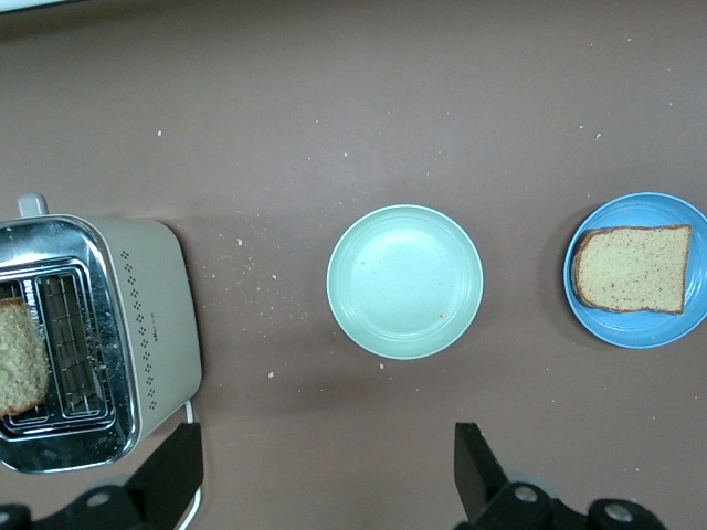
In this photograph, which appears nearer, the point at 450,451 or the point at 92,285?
the point at 92,285

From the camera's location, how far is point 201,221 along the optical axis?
57.3 centimetres

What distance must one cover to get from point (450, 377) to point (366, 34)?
46.3 cm

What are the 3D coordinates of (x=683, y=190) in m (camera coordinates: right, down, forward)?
(0.421, -0.102, 0.548)

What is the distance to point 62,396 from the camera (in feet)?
1.368

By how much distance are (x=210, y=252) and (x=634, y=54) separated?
23.78 inches

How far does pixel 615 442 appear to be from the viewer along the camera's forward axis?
57.9cm

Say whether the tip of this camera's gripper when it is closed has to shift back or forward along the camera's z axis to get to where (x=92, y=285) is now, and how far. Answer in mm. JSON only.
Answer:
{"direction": "forward", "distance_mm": 234}

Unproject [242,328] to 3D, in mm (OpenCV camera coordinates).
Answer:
(-156, 80, 583)

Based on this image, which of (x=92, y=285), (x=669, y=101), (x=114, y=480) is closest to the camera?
(x=92, y=285)

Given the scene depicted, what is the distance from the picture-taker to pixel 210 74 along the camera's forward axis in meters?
0.557

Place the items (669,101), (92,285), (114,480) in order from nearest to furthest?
(92,285) → (669,101) → (114,480)

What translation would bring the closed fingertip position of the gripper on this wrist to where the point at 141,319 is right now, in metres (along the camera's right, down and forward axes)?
(-0.211, -0.011, 0.274)

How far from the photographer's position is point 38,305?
40.4 cm

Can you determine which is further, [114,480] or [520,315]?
[114,480]

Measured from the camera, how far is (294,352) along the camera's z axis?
1.916 ft

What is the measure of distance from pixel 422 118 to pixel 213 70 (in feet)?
0.919

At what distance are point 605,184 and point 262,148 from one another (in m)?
0.451

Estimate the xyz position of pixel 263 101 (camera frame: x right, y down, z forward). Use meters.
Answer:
(-0.122, -0.221, 0.557)

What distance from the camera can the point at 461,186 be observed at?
21.99 inches

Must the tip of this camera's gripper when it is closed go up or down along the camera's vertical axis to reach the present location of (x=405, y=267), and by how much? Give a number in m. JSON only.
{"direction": "up", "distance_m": 0.065}

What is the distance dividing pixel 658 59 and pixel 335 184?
0.439 meters

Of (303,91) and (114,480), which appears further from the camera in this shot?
(114,480)

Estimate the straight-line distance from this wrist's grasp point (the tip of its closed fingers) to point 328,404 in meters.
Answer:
0.443

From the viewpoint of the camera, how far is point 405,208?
0.543 meters

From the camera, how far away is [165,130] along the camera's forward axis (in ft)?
1.853

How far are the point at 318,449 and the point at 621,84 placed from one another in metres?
0.627
